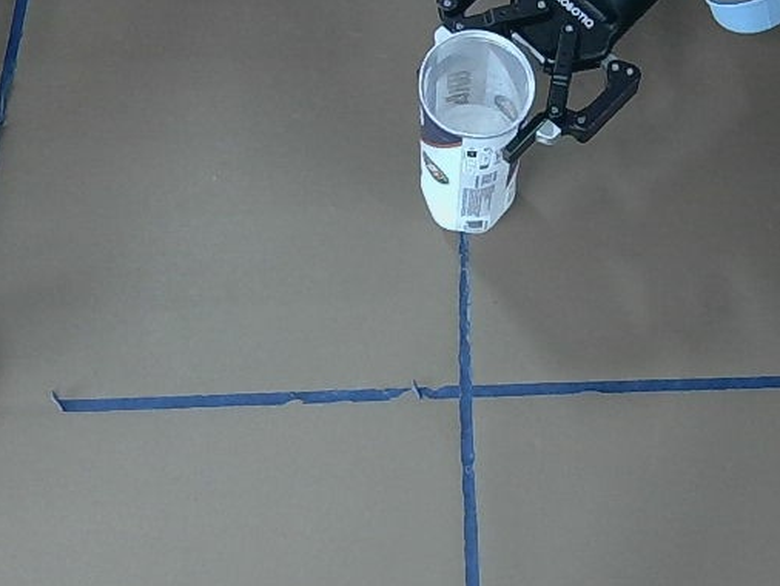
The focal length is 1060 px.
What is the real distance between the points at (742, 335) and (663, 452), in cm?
12.1
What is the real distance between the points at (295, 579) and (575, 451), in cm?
22.7
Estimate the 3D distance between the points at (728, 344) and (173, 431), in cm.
43.9
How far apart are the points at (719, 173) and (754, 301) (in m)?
0.12
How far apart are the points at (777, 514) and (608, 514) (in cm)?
12.9
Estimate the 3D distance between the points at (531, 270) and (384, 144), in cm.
17.3
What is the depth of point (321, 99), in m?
0.94
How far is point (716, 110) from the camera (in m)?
0.96
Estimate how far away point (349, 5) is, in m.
0.98
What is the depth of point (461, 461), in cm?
81.3
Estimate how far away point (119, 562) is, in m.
0.77
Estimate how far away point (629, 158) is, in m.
0.93
